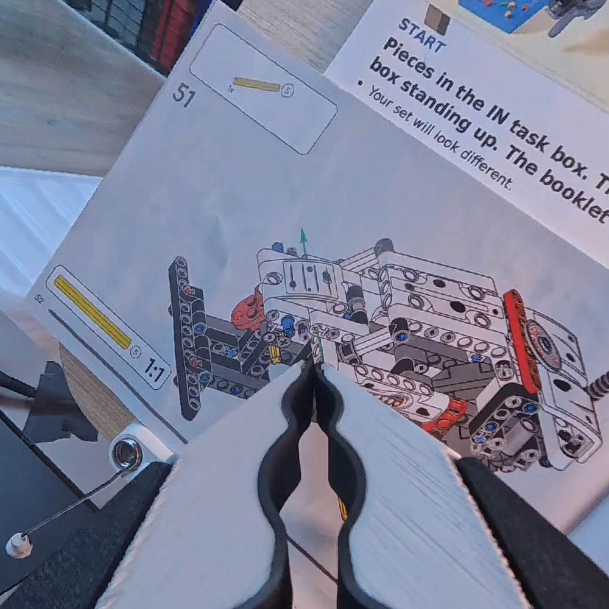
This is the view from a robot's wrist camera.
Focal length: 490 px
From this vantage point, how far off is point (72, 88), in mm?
3321 mm
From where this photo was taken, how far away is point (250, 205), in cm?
17.4 cm
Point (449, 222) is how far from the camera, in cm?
15.3 cm
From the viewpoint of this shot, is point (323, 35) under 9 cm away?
No
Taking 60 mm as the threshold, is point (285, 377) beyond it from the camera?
Yes
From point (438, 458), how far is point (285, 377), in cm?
4.6 cm
